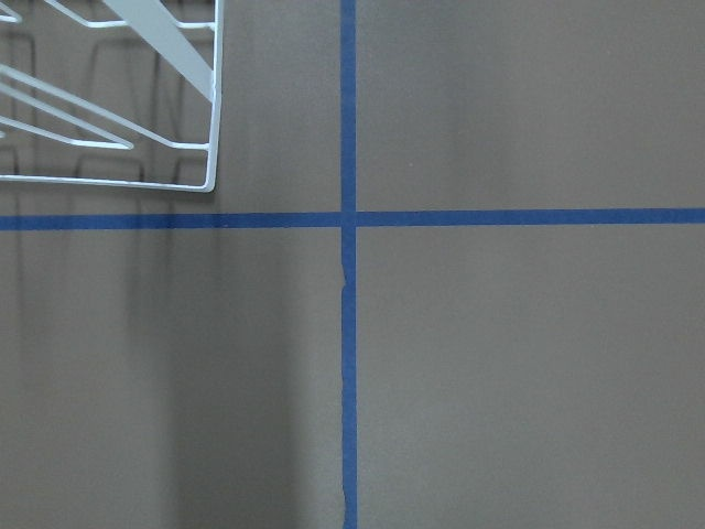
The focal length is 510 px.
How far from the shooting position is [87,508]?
0.34 meters

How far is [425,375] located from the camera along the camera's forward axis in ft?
1.10

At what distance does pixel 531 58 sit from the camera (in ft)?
1.08

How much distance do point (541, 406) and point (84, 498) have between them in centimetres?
31.0

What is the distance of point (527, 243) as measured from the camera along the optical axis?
1.089 ft

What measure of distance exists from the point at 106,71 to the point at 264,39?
4.24 inches

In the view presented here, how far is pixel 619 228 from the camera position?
33.0 centimetres

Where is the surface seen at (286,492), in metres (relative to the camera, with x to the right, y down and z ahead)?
(-0.044, 0.152, 0.337)

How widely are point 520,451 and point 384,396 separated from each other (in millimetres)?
96

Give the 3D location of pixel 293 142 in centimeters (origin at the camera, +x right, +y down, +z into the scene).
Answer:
(-4.0, -7.9, 33.4)

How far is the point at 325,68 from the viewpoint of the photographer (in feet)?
1.09

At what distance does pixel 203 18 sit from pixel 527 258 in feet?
0.87

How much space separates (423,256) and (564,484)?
17.6 cm

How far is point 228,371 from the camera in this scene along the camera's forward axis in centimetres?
33.7

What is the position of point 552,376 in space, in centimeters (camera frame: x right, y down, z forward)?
(13.0, 7.4, 33.2)

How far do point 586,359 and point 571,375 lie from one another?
1.4 cm

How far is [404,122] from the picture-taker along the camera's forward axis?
13.12 inches

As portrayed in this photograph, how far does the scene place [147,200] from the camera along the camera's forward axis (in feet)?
1.11
